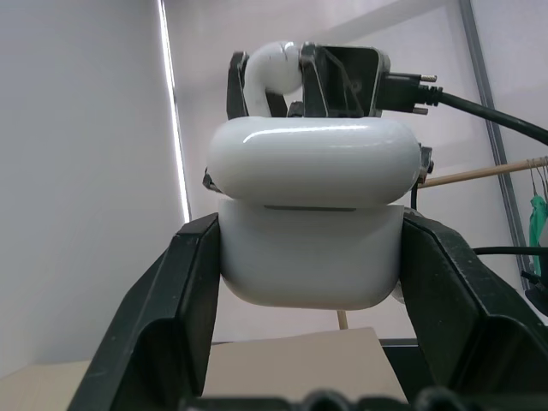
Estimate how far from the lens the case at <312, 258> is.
~0.088 m
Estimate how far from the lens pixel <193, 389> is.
~0.071 m
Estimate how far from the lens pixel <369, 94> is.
~0.182 m
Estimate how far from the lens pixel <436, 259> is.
~0.072 m
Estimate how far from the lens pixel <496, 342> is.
~0.061 m
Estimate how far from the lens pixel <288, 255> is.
~0.089 m
